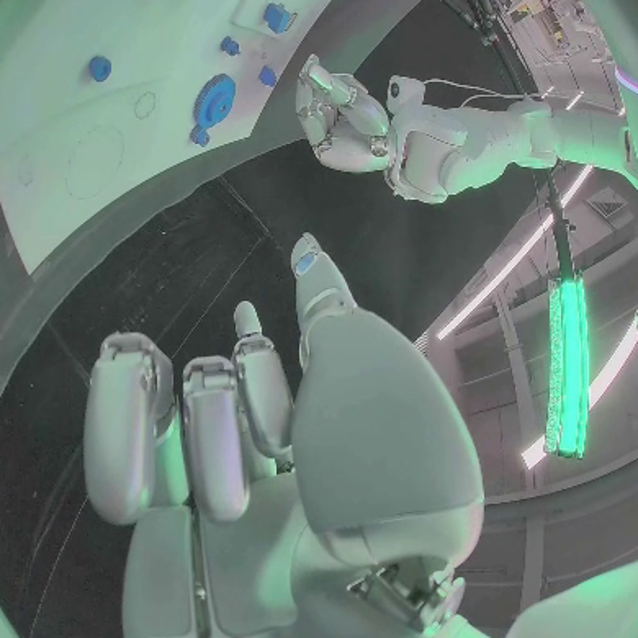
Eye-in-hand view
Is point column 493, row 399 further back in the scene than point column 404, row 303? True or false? True
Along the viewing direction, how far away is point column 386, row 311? I'd say 1.32 meters.
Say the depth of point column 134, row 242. The camera is 0.61 meters from point column 134, row 242.
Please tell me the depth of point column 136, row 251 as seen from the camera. Roughly 0.61 meters from the viewpoint.
